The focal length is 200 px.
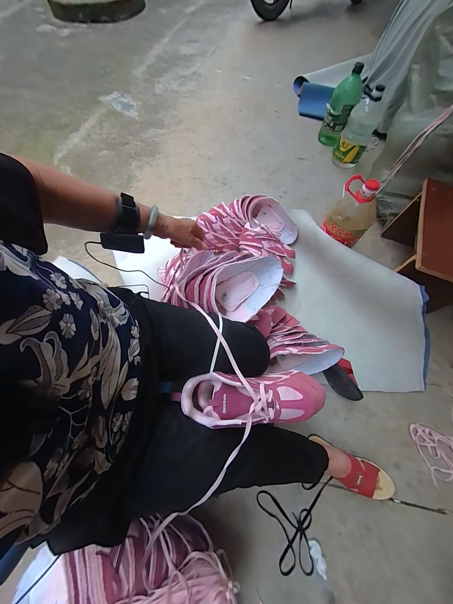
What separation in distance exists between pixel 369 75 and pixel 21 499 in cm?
253.5

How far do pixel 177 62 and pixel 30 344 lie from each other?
2.473 meters

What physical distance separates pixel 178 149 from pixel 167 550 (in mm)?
1878

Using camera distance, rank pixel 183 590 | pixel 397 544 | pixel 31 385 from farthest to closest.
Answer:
pixel 397 544, pixel 183 590, pixel 31 385

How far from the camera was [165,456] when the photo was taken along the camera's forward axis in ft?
1.090

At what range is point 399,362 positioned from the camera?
2.244 feet

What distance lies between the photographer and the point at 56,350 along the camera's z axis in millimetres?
190

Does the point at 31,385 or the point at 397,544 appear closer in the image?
the point at 31,385

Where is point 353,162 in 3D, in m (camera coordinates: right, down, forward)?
(0.748, -0.822, 1.185)

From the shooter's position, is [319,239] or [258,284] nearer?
[258,284]

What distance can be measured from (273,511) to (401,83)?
6.960 ft

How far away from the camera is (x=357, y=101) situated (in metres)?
1.091

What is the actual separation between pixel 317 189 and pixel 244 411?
49.50 inches

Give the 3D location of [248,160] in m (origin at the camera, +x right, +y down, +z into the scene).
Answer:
(0.139, -0.908, 1.292)

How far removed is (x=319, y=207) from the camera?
42.37 inches

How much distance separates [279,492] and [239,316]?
557mm

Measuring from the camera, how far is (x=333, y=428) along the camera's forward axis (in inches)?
27.02

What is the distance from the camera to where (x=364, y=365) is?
29.30 inches

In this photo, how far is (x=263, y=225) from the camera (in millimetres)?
831

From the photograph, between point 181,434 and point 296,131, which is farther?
point 296,131

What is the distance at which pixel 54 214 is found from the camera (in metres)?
0.311

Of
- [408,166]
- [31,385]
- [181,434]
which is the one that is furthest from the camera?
[408,166]

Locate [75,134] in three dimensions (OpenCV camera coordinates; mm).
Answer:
(-980, -1087, 1307)
